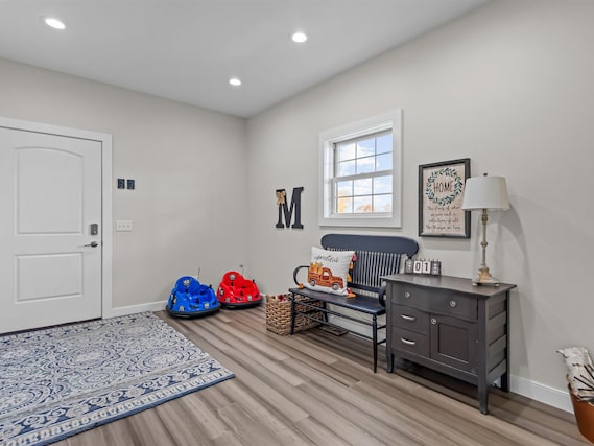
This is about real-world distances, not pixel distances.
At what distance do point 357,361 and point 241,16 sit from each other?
302 centimetres

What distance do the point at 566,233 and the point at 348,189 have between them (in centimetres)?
208

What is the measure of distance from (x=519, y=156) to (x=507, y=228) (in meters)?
0.51

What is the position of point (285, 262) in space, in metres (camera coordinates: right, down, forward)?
(-0.15, 0.54, 4.39)

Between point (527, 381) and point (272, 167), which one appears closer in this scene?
point (527, 381)

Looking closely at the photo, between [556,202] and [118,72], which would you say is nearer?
[556,202]

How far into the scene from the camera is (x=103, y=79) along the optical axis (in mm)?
3918

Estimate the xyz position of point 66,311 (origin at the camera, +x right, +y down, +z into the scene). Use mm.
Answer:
(-2610, 1008, 3788)

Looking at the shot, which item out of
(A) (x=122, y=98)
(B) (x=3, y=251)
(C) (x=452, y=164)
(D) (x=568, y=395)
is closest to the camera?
(D) (x=568, y=395)

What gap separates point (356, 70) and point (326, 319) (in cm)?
274

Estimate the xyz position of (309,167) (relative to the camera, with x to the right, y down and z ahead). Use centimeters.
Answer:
(16, -69, 401)

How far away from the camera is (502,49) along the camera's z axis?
229 centimetres

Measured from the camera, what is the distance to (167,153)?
4.48 m

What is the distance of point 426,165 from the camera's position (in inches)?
108

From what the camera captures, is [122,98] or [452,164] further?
[122,98]

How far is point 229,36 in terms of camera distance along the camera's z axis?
2.93 meters

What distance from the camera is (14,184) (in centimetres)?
350

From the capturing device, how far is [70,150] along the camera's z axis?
379 cm

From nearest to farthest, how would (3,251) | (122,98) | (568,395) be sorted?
(568,395)
(3,251)
(122,98)

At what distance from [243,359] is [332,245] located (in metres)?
1.50

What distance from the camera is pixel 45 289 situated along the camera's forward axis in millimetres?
3666

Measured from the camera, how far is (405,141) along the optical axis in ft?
9.63

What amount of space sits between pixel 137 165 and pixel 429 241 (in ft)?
11.9
